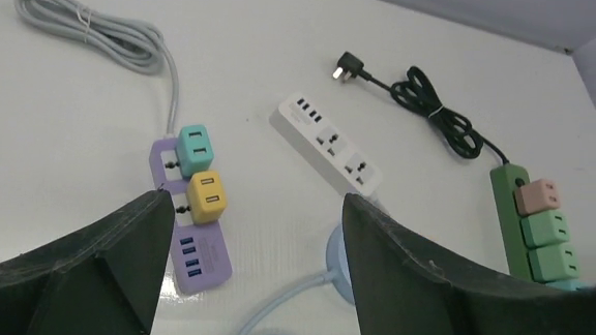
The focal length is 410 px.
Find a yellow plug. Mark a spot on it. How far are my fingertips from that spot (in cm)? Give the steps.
Where the fingertips would meet: pixel (256, 197), depth ≈ 15.0 cm
Yellow plug: pixel (206, 196), depth ≈ 37.0 cm
Ahead = object depth - fingertip depth = 37.0 - 15.0 = 22.0 cm
Right of the fingertips ≈ -5.3 cm
Down from the fingertips ≈ 2.3 cm
Straight-line distance = √(ahead² + right² + down²) = √(22.0² + (-5.3)² + 2.3²) = 22.7 cm
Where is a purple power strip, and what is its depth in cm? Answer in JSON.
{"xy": [199, 253], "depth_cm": 39.0}
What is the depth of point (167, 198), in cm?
14.2
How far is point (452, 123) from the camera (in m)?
0.60
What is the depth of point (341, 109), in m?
0.57
